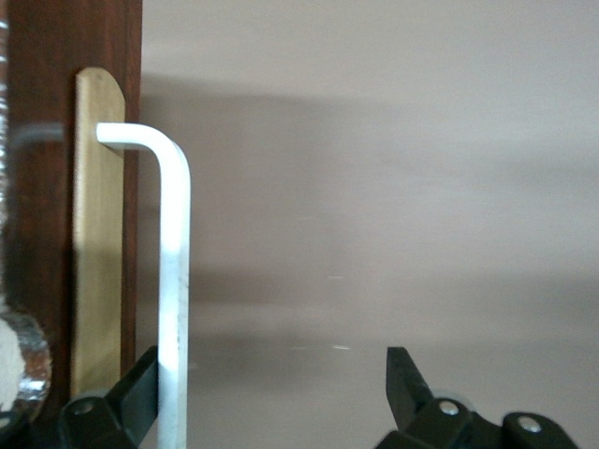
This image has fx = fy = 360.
The handle @ (x=174, y=281), relative to the gripper: left side or right side?
[A] left
[B] right

A

From the camera's perspective on the wrist, up or down to point at the handle @ (x=174, y=281)?
[A] down
[B] up

B

